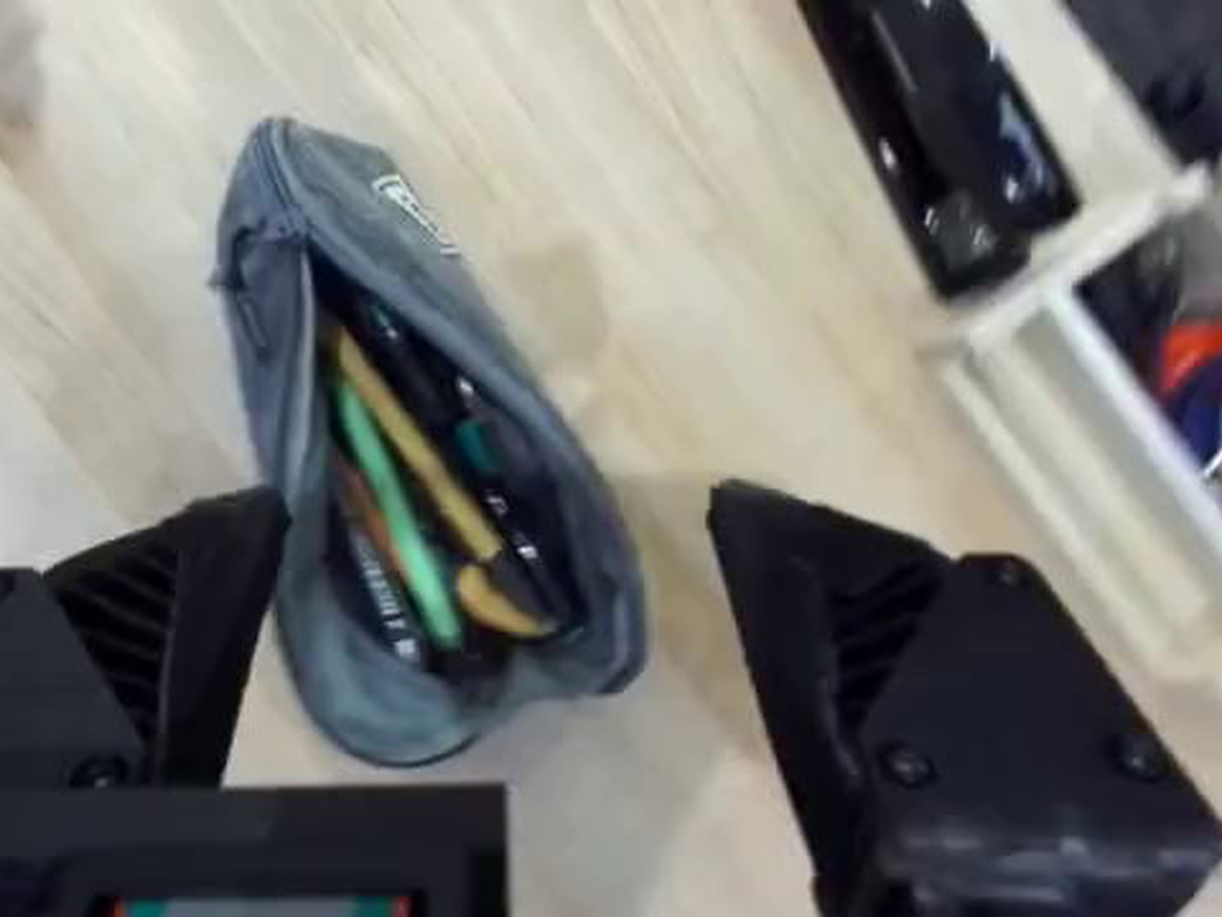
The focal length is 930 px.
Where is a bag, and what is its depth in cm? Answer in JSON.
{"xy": [332, 227], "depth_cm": 28.4}
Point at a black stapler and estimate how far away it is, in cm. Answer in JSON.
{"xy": [966, 161], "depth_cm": 35.3}
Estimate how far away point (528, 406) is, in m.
0.29
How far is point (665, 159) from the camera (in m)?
0.39
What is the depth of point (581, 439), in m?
0.38
